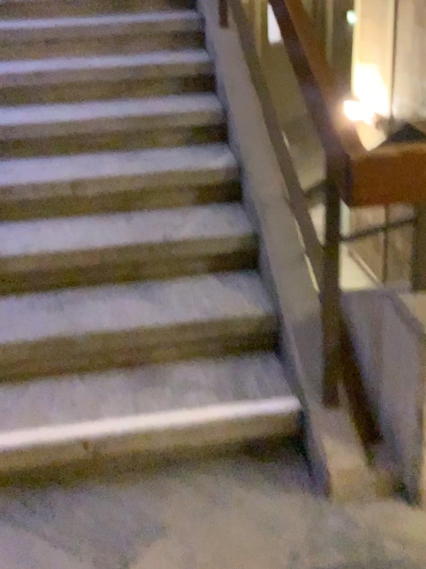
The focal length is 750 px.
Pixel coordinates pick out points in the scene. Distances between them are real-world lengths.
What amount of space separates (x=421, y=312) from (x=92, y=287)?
3.68 ft

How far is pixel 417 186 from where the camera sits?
1610 millimetres

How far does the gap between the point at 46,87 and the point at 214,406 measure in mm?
1743

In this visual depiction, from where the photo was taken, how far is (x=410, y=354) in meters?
1.88

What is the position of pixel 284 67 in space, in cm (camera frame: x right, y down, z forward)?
(22, -67, 228)

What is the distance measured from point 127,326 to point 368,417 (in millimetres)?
787

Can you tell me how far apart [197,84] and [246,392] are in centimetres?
158

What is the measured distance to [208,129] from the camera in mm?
3084

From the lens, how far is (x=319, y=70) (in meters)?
1.86

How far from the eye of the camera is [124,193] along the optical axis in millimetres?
2829

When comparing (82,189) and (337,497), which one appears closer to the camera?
(337,497)

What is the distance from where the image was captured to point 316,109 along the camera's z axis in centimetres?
178

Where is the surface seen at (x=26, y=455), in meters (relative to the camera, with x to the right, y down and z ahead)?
(-0.51, 0.47, 2.10)

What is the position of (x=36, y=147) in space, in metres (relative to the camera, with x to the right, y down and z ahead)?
(-0.70, -0.54, 2.94)

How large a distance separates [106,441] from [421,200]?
1103mm

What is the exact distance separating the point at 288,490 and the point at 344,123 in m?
1.00

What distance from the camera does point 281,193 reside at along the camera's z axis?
2.40 m

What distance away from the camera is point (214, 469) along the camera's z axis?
2178 millimetres

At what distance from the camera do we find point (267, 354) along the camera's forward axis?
2385 mm
